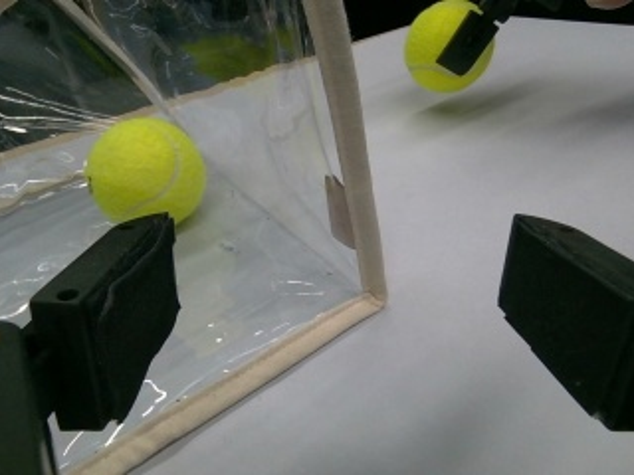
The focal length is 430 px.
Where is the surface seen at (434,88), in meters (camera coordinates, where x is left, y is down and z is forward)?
(-0.092, -0.117, 0.339)

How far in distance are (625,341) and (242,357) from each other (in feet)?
0.468

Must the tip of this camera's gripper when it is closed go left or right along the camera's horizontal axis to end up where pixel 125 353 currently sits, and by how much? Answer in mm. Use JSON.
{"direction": "left", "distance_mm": 42}

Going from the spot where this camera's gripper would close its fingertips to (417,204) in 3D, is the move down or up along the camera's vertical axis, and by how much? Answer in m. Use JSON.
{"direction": "up", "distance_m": 0.022}

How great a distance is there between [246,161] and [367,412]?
0.734 feet

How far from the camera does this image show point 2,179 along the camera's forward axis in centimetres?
34.3

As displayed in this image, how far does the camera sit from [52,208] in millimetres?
300

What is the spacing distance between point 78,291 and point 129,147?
179 mm

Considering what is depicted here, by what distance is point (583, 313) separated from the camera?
0.257 ft

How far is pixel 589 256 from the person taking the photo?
0.081m

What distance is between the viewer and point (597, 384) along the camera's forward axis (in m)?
0.077

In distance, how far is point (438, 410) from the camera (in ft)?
0.507

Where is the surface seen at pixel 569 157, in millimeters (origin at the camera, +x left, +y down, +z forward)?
(-169, -54, 289)

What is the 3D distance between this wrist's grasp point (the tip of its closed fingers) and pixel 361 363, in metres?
0.080

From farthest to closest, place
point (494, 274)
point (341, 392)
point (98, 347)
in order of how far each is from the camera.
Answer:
1. point (494, 274)
2. point (341, 392)
3. point (98, 347)

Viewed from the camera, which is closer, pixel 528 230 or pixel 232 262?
pixel 528 230

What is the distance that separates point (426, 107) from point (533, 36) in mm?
267

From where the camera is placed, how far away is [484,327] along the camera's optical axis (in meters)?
0.183

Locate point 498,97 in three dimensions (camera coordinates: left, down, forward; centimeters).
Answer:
(-16.2, -12.5, 38.6)

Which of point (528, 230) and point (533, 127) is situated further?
point (533, 127)

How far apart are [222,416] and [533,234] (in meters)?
0.126

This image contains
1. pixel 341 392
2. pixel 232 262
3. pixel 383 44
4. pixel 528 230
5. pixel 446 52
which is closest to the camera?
pixel 528 230

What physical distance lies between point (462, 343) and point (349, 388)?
5.1 cm

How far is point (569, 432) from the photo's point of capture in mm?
144

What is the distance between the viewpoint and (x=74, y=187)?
0.321 metres

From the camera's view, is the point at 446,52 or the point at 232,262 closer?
the point at 232,262

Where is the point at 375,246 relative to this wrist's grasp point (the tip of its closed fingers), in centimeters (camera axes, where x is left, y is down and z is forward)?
(-1.7, 0.2, 7.0)
